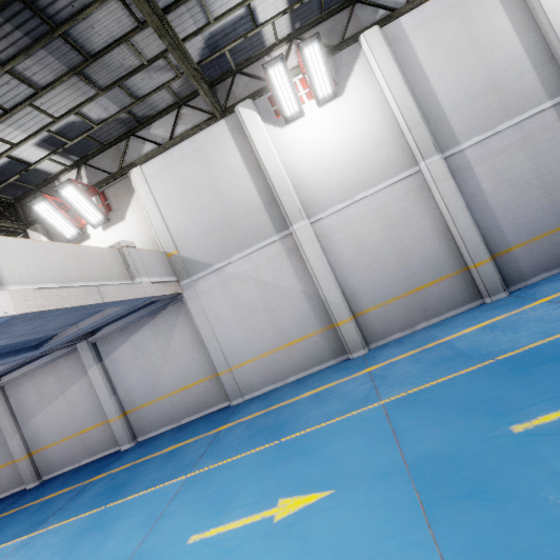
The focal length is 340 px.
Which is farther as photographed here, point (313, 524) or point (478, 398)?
point (478, 398)

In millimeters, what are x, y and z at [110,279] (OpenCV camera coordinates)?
(-3837, -8, 7524)

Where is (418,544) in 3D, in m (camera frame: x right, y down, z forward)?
(1.20, 2.29, 2.91)

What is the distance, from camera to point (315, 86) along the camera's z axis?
9.24 metres

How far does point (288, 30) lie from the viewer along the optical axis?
962 centimetres

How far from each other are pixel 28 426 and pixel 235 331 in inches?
331

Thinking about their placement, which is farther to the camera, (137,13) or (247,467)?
(137,13)

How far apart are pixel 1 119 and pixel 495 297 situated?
13104mm

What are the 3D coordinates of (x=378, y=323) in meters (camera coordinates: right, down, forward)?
(2.78, 1.24, 9.58)

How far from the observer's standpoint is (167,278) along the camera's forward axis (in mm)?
9854

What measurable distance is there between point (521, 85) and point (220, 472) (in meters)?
11.6

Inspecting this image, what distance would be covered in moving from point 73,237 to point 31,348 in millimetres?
3805

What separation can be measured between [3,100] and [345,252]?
9102 mm

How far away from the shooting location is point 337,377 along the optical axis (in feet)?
27.7

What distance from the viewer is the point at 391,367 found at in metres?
7.44

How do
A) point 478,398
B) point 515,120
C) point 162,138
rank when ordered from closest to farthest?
point 478,398, point 515,120, point 162,138

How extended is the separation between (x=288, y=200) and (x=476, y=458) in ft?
24.8

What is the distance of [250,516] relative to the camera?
4.36 metres

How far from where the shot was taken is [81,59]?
25.0ft

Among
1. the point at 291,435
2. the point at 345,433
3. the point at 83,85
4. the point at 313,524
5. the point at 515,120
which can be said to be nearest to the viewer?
the point at 313,524

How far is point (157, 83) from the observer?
9.31 metres

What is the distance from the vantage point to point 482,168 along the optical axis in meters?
9.09

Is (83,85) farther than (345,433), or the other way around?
(83,85)
